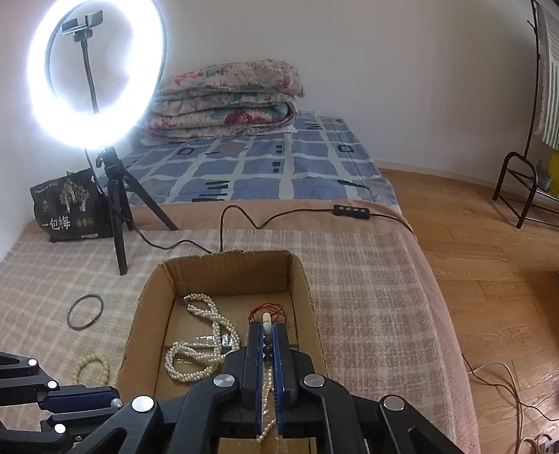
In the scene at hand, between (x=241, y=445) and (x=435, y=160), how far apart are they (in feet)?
5.916

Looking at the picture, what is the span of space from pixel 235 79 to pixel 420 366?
3.358ft

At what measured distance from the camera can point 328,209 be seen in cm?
48.8

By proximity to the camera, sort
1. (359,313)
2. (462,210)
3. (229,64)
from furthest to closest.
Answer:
1. (462,210)
2. (229,64)
3. (359,313)

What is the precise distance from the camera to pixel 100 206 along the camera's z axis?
41.6 centimetres

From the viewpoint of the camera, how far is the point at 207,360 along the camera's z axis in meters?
0.233

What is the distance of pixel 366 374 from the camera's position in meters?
0.225

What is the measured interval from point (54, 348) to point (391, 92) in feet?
5.659

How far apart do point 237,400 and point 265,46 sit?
5.104 ft

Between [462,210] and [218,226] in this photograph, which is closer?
[218,226]

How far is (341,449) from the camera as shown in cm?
4.5

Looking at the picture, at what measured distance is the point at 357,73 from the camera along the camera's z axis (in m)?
1.250

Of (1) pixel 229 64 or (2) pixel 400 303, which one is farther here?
(1) pixel 229 64

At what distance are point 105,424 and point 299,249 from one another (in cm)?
36.1

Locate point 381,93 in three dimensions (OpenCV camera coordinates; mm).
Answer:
(596, -790, 1296)

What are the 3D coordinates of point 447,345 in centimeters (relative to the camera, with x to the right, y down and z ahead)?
(20.7, 13.3, 24.2)

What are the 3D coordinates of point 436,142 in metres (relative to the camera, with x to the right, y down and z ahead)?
(1.008, -0.574, 1.397)

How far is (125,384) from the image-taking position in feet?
0.553

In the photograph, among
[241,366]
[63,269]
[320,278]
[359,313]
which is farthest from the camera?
[63,269]

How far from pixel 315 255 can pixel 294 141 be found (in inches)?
25.60

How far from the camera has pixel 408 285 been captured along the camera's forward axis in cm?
31.9

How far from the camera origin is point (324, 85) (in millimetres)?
1314

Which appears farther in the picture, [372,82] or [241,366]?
[372,82]
